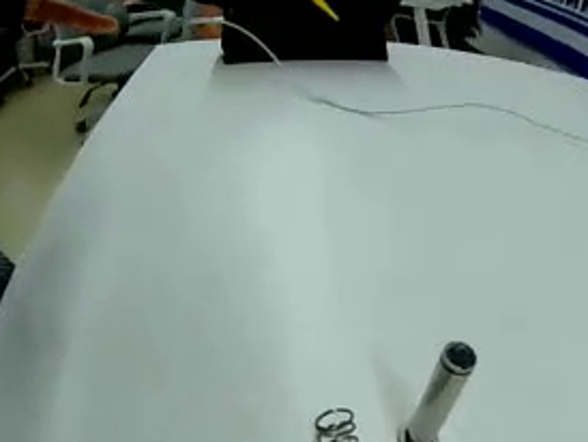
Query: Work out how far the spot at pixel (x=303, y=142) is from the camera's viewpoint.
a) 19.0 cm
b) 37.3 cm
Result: b
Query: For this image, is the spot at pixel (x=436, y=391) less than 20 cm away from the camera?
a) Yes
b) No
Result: a
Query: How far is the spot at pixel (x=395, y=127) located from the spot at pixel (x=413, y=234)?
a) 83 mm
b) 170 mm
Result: b
